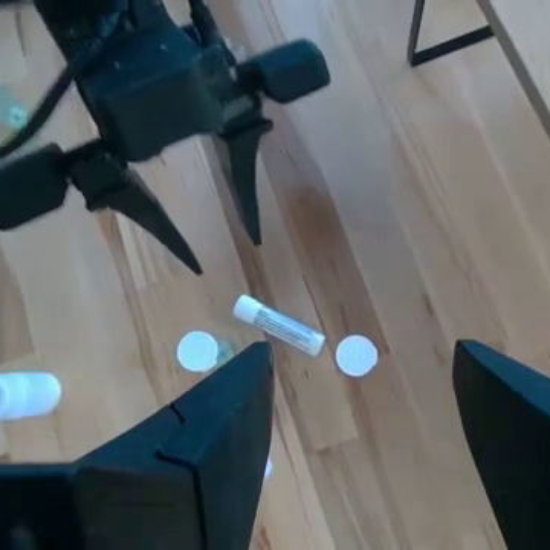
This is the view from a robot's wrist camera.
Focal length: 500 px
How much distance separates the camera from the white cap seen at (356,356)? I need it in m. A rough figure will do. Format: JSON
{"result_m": 0.38}
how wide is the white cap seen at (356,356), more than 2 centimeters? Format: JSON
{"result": true}
